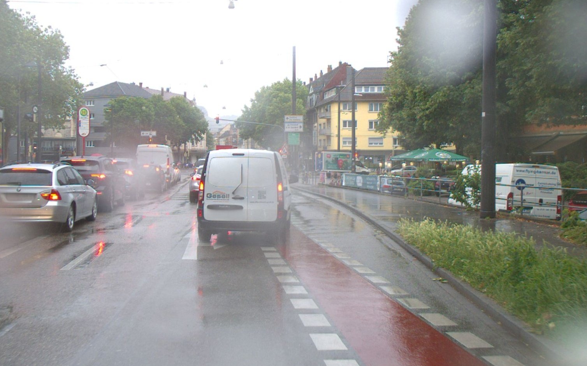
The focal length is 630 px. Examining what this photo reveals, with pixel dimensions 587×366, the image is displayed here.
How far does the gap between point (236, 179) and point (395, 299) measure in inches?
196

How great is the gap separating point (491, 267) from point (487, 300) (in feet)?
3.09

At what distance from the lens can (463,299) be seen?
753 centimetres

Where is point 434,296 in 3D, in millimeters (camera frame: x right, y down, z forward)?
(1676, 1290, 7589)

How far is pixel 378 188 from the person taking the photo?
31.7 meters

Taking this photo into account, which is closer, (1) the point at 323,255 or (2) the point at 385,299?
(2) the point at 385,299

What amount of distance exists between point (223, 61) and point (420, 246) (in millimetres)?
48340

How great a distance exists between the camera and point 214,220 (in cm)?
1157

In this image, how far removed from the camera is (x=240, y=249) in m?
11.5

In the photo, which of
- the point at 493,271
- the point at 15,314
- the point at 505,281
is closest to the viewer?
the point at 505,281

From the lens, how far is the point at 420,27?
3702 cm

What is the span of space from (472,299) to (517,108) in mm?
27777

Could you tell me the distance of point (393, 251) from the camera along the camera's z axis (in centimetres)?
1149

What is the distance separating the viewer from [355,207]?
21.6m

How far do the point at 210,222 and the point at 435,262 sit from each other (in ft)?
13.5

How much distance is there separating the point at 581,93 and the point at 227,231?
733 inches

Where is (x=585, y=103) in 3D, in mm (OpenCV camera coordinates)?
(13723, -3567, 29892)

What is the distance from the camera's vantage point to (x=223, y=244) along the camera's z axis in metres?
11.5

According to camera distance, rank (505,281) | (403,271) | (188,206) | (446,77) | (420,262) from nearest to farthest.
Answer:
1. (505,281)
2. (403,271)
3. (420,262)
4. (188,206)
5. (446,77)

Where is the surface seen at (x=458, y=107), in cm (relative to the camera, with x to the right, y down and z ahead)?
(946, -412, 3620)

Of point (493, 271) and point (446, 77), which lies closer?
point (493, 271)

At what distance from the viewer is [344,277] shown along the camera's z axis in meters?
8.63

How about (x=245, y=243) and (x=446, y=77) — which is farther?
(x=446, y=77)
